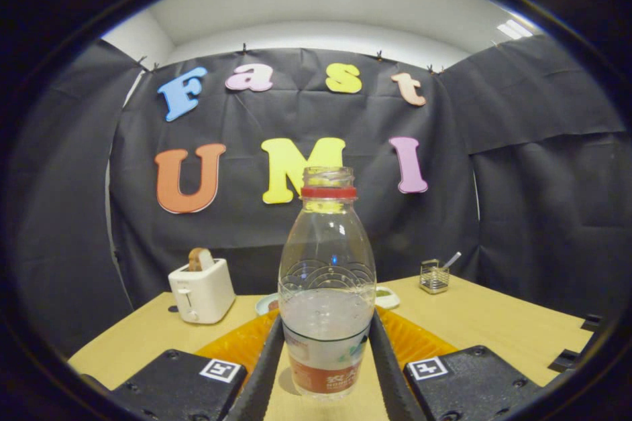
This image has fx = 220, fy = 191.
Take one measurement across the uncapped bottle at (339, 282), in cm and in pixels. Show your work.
Real span: about 5.1 cm
Edge pixels: (278, 279), (375, 284)
Span in pixels = sqrt((375 - 278)^2 + (284 - 279)^2) = 97 px
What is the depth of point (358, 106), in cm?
91.6
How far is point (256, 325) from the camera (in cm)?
11.5
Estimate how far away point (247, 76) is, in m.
0.803
